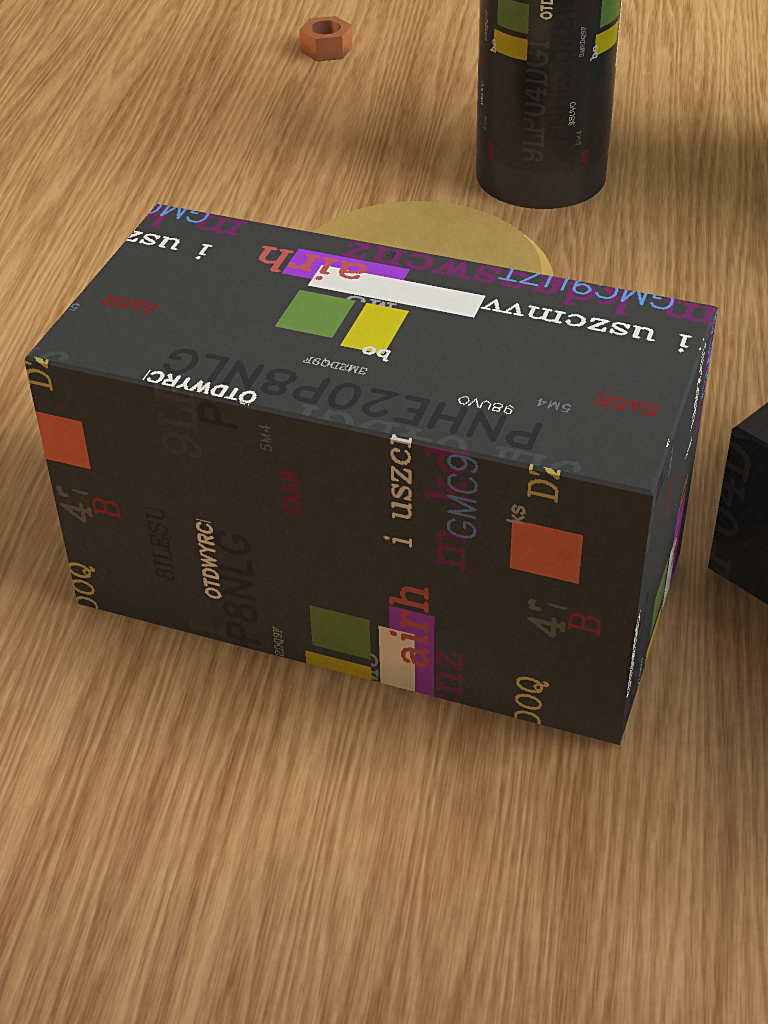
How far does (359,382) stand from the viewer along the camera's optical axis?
0.356m

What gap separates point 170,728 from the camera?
39.1cm

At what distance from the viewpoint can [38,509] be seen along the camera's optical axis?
0.451m

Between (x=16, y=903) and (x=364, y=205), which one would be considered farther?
(x=364, y=205)

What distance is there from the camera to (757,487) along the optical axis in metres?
0.398

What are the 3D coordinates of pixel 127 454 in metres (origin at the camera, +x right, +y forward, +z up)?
(-0.062, 0.375, 0.014)

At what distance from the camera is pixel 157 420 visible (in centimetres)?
36.4

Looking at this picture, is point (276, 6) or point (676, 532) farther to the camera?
point (276, 6)

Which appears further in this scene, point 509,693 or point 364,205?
point 364,205

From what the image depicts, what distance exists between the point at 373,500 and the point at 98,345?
0.075 m

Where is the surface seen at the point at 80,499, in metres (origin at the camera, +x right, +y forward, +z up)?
(-0.076, 0.393, 0.003)

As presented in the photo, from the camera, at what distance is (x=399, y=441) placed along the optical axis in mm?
342

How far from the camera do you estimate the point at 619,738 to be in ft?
1.253

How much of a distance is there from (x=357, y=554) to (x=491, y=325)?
2.48 inches

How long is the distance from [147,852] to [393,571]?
0.087 meters

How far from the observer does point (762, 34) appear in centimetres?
66.1

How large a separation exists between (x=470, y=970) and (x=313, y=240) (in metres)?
0.183

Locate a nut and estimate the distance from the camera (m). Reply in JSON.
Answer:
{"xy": [326, 38], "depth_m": 0.644}
